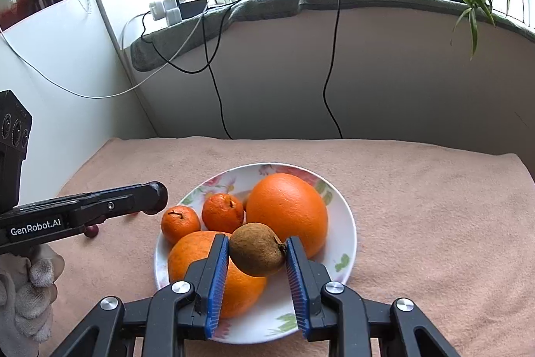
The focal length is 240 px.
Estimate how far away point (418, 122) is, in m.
0.358
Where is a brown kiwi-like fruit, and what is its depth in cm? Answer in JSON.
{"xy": [256, 251], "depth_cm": 10.9}
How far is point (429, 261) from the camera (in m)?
0.159
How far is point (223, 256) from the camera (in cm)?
10.2
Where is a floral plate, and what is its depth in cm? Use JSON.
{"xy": [271, 319], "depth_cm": 14.9}
